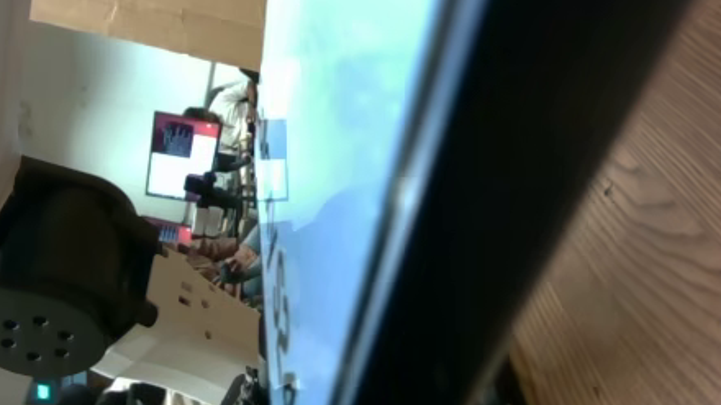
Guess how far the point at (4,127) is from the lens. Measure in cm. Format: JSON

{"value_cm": 20.1}

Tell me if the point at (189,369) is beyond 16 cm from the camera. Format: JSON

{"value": true}

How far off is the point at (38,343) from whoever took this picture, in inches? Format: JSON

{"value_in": 8.7}

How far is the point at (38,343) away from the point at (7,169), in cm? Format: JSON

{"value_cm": 8.0}

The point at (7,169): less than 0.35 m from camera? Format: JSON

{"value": true}

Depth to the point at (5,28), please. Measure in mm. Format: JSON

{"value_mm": 174}

